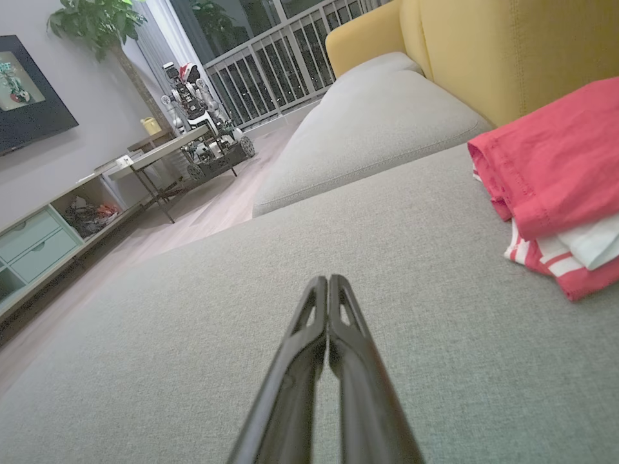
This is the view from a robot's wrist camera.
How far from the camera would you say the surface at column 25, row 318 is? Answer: Roughly 1.91 m.
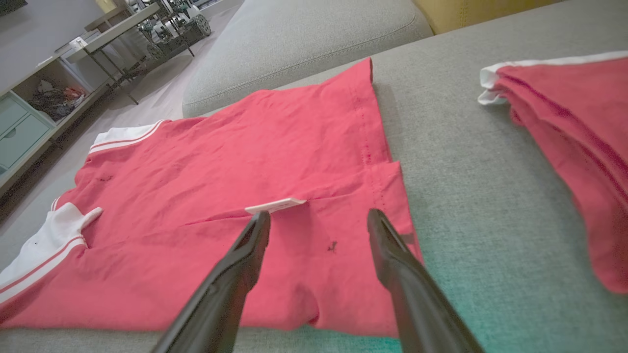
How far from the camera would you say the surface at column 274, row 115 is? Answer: Roughly 0.24 m.
